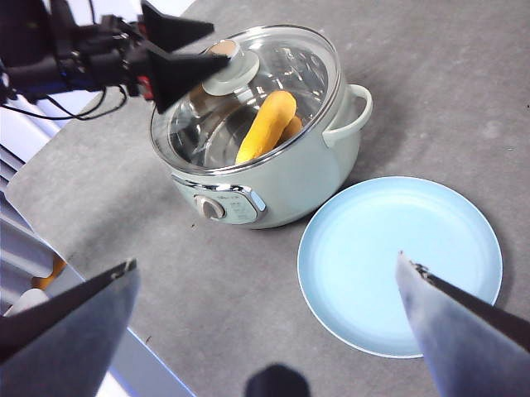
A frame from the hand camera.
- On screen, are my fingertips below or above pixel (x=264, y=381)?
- Above.
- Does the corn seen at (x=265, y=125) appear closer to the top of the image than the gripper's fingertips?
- Yes.
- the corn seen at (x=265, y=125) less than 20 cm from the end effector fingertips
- No.
